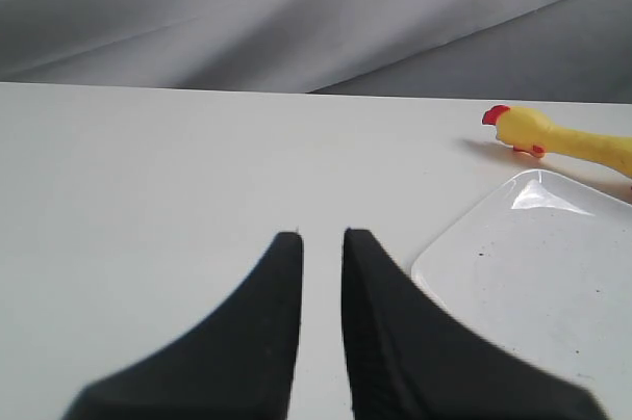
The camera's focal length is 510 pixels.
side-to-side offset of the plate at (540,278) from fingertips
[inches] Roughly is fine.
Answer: Maybe 6 in to the right.
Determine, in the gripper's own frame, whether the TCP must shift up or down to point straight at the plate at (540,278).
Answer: It's down.
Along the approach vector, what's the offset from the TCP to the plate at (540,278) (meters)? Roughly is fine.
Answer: 0.23 m or so.
